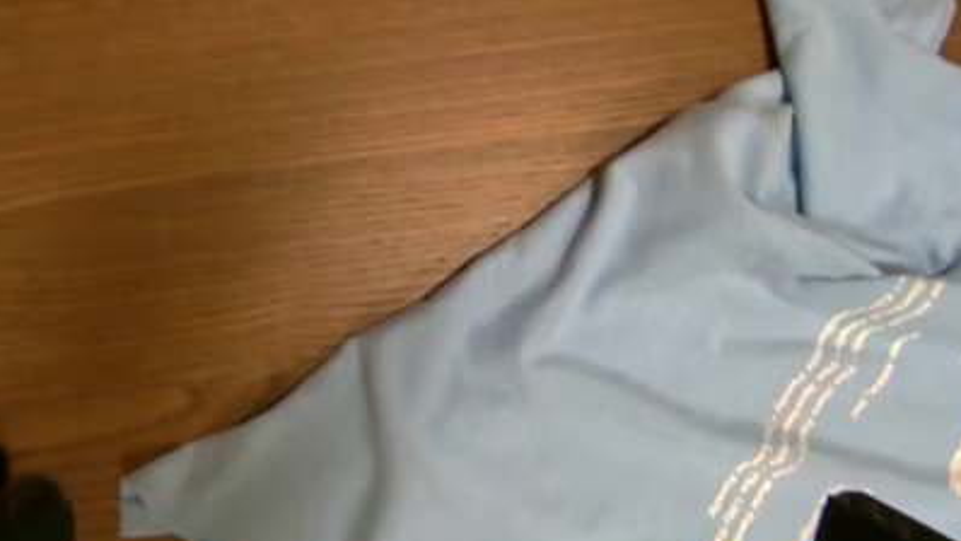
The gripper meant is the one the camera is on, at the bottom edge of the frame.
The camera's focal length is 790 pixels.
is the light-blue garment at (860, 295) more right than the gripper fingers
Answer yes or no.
yes
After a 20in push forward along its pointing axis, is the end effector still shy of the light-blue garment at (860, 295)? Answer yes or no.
no
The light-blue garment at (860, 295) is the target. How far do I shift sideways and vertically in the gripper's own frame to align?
right 8.0in, then down 4.8in
